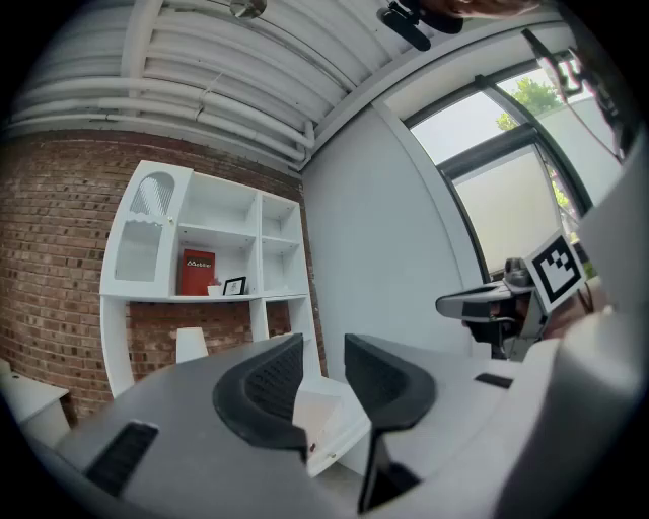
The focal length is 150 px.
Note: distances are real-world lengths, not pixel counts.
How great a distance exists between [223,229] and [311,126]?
4.732ft

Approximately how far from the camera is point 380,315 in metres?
0.908

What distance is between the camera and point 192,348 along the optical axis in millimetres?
477

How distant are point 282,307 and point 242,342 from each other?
367 mm

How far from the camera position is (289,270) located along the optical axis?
3.440 feet

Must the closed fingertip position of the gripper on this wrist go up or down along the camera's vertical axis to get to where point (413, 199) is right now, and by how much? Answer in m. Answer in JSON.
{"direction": "up", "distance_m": 0.416}

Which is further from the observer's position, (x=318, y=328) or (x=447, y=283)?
(x=318, y=328)

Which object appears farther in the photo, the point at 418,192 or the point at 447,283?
the point at 418,192

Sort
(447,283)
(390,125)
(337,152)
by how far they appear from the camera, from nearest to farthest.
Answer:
(447,283)
(390,125)
(337,152)

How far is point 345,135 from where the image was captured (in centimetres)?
125.7

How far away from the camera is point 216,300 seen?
646 mm

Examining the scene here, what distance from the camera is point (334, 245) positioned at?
1251mm

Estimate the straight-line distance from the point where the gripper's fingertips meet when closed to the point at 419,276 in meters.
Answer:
0.842

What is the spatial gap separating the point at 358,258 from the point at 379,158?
0.774 m

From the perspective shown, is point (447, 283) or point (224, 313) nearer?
point (447, 283)

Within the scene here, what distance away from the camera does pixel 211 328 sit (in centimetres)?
73.7

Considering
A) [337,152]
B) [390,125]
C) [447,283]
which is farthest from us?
[337,152]

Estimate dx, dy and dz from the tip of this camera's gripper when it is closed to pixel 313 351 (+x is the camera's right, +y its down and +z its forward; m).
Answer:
(-0.064, 0.488, 0.712)

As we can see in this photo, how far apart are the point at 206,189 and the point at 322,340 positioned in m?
1.413

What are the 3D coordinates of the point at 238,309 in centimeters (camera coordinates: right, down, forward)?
(-54.0, 32.3, 88.4)

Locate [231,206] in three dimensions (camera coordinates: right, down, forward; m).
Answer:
(-0.631, -0.367, 0.937)

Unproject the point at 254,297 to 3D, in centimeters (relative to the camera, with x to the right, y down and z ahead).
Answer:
(-33.4, 18.5, 69.2)

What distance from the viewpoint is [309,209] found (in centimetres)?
153.9

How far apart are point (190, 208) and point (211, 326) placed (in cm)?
74.2

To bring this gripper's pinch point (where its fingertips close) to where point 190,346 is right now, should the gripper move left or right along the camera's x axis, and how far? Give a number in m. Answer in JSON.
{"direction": "left", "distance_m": 0.571}

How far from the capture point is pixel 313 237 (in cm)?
144.7

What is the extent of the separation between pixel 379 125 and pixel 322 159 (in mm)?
672
